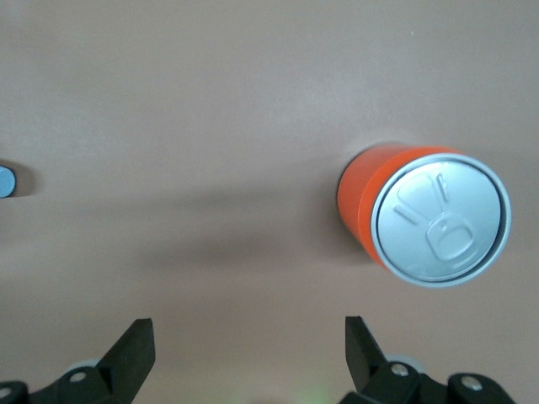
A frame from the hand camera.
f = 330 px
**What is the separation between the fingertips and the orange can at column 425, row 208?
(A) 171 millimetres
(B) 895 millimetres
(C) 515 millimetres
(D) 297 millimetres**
D

